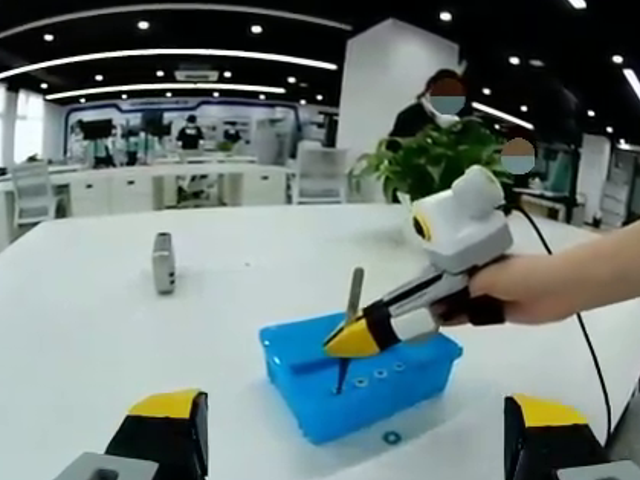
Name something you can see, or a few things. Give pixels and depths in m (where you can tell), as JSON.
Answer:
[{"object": "container", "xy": [313, 401]}, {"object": "loose washer", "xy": [388, 436], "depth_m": 0.236}]

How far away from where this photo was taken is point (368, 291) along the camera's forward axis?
0.524 metres

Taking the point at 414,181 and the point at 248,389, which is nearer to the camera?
the point at 248,389

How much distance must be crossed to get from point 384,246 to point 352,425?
56.5 centimetres

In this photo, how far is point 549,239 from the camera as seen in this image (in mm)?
966

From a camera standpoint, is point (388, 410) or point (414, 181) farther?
point (414, 181)

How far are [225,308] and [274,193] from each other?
7.967 ft

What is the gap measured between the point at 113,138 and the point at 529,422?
5720 millimetres

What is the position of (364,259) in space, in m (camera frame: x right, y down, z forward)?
(0.093, 0.041, 0.676)

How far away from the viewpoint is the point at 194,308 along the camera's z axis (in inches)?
17.06

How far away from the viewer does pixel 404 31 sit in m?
2.767

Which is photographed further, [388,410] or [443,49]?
[443,49]

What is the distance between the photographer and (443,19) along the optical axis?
8.671 ft

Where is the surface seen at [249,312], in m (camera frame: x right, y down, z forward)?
(-0.100, 0.101, 0.438)

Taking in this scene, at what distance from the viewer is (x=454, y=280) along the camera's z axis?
23.1cm

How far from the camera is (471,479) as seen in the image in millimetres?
180

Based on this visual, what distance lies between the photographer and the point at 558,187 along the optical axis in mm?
1418

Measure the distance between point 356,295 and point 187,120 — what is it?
5.216 meters
